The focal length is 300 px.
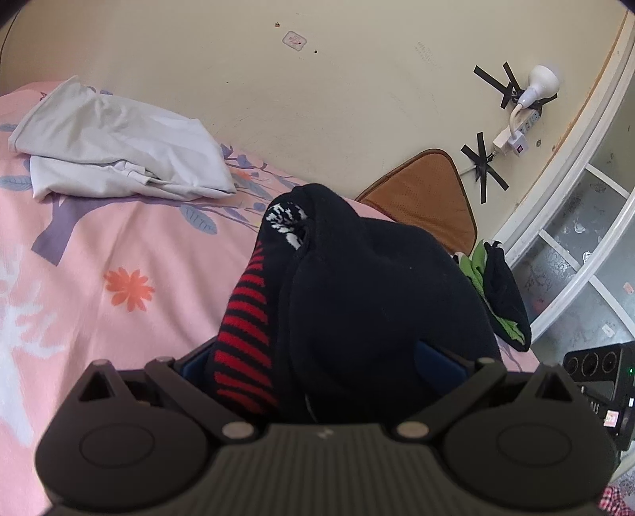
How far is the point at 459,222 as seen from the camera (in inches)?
26.28

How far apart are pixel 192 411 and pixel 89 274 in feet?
0.388

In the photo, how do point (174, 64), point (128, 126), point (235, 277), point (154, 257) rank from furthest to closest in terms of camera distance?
point (174, 64) > point (128, 126) > point (235, 277) > point (154, 257)

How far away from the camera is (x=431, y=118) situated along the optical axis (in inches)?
19.28

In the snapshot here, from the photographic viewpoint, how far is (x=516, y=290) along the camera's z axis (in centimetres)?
50.7

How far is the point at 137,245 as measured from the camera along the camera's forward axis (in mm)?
166

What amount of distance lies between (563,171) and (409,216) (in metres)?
0.537

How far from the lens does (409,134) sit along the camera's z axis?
1.651 feet

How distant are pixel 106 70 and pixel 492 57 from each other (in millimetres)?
700

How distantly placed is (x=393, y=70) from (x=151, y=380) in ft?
1.752

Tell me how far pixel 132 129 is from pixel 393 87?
1.357 feet

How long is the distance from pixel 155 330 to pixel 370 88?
479 millimetres

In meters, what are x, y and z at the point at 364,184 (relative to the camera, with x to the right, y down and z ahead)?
(0.078, -0.168, 0.551)

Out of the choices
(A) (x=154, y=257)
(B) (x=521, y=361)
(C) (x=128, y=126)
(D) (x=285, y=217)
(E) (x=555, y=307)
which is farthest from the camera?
(E) (x=555, y=307)

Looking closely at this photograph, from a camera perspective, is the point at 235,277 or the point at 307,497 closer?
the point at 307,497

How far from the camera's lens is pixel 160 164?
0.232 metres

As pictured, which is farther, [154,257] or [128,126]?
[128,126]

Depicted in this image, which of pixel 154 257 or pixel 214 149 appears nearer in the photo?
pixel 154 257

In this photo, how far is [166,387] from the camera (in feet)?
0.236

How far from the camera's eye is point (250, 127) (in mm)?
423

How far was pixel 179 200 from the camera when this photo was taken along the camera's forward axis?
0.762 ft

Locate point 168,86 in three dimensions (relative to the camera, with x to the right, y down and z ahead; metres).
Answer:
(-0.233, -0.278, 0.335)

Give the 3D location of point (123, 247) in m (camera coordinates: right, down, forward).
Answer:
(-0.126, -0.015, 0.155)
